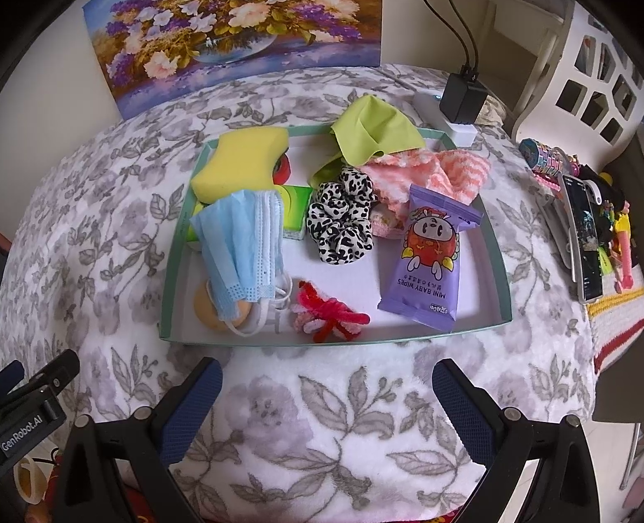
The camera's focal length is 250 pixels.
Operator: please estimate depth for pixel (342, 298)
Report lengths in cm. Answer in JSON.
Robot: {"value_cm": 20.7}
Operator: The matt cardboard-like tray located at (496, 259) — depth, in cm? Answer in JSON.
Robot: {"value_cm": 19.3}
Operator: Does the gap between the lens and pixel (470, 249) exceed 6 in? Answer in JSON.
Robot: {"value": true}
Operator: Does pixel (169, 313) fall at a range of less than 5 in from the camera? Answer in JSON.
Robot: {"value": false}
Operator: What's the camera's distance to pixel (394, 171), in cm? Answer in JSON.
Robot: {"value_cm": 20.6}
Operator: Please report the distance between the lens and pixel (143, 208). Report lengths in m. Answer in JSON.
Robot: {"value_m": 0.268}
